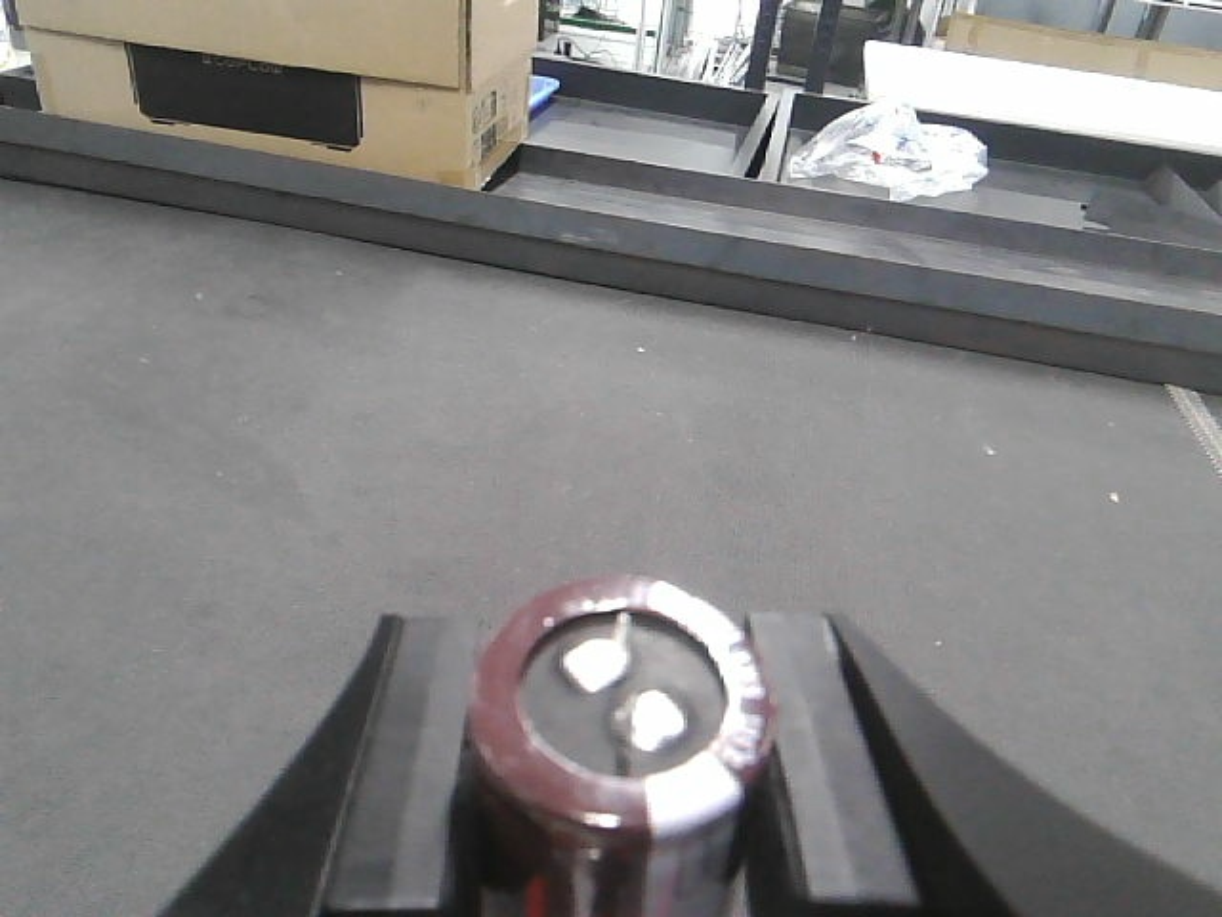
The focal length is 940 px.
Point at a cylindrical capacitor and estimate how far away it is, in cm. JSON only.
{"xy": [621, 705], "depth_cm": 8.9}
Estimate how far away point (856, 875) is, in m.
0.08
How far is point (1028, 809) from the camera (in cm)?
7.8
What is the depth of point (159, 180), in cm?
99.9
